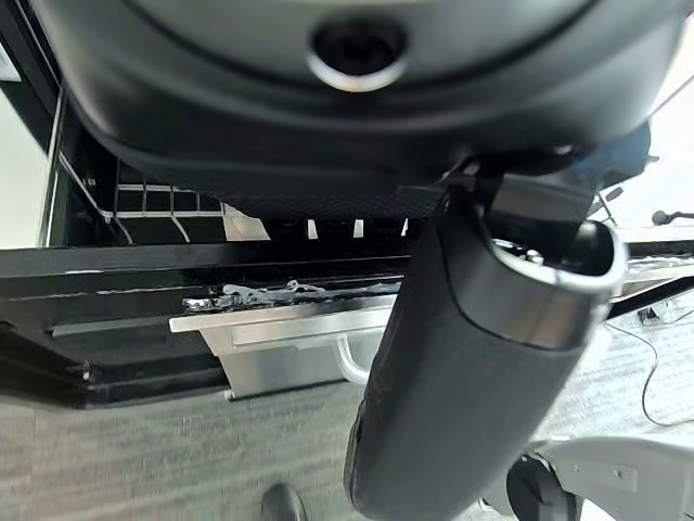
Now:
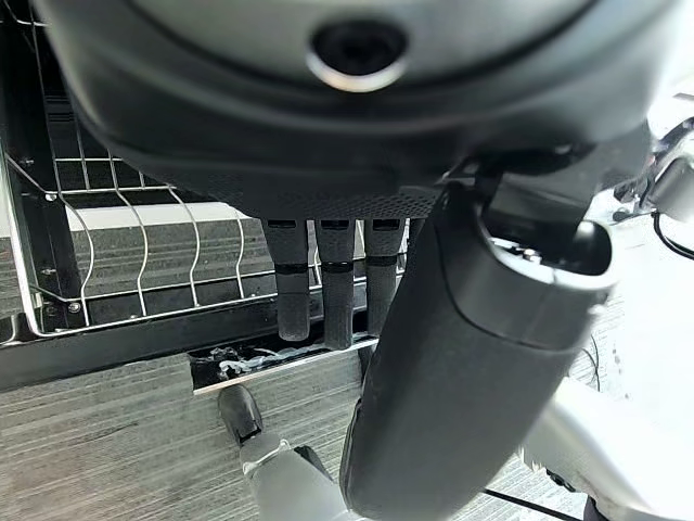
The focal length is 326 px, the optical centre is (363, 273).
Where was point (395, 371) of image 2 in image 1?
on the gripper
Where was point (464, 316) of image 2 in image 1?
on the gripper
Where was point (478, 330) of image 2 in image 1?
on the gripper
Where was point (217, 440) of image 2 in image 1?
out of view
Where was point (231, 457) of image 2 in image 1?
out of view
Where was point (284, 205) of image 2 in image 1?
on the gripper
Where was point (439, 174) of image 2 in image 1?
on the gripper
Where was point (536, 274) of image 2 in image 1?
on the gripper
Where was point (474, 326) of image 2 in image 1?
on the gripper
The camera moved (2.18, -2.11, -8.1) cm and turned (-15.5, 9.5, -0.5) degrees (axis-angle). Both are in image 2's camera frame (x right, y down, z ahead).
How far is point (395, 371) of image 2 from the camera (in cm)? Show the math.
Same point in image 1: it moves with the camera, so can't triangulate
Estimated depth ≈ 7.7 cm
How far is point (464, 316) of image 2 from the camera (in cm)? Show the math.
Same point in image 1: it moves with the camera, so can't triangulate
Estimated depth ≈ 6.3 cm
